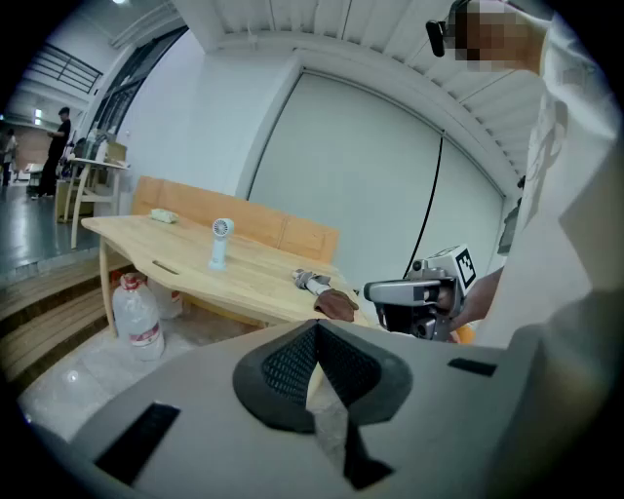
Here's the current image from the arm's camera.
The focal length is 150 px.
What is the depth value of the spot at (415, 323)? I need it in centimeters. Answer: 19.5
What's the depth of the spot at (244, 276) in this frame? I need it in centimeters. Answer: 48.9
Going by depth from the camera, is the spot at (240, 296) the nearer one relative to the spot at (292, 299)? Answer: Yes.
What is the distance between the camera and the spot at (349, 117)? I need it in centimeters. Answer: 113.1
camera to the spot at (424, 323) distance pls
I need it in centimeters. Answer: 17.5
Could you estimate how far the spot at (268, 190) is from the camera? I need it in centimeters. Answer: 122.9
